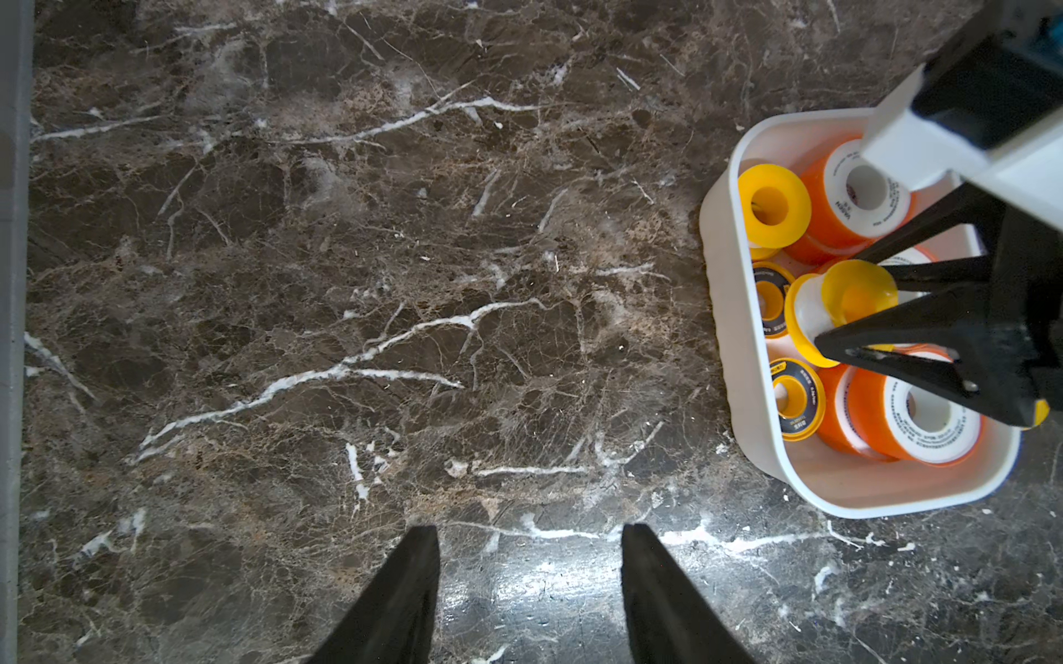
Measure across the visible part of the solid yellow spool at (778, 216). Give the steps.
True span ~ 5.8 cm
Edges: (768, 164), (784, 247)
Apparent span = sqrt((784 - 768)**2 + (247 - 164)**2) = 85 px
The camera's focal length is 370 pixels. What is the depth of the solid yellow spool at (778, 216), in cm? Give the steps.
Distance from the camera = focal length * true span / apparent span = 370 * 5.8 / 85 = 25.2 cm
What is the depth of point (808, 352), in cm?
23.0
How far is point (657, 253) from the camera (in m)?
0.303
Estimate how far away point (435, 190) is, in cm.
29.9
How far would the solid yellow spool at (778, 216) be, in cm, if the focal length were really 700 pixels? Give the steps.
Distance from the camera = focal length * true span / apparent span = 700 * 5.8 / 85 = 47.8 cm
